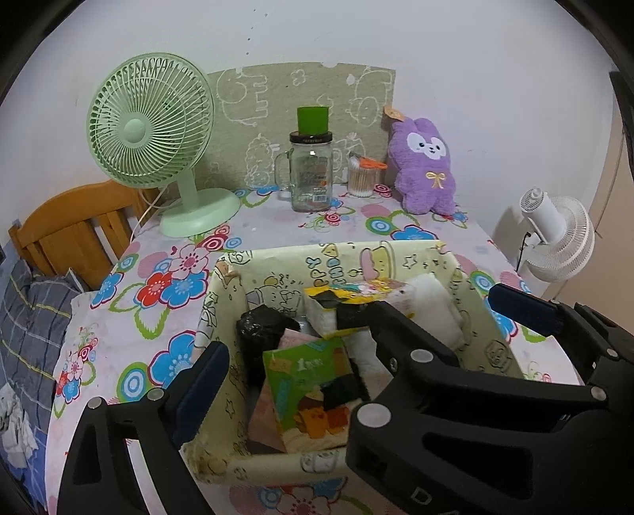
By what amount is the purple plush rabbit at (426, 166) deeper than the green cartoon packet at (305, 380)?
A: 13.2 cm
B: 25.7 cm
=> B: 25.7 cm
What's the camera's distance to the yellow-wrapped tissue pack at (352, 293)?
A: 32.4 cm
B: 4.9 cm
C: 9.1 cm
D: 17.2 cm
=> D: 17.2 cm
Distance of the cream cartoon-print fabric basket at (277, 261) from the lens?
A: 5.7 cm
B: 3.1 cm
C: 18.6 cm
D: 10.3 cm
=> C: 18.6 cm
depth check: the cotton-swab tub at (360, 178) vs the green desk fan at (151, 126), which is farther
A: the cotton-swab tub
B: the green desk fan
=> A: the cotton-swab tub
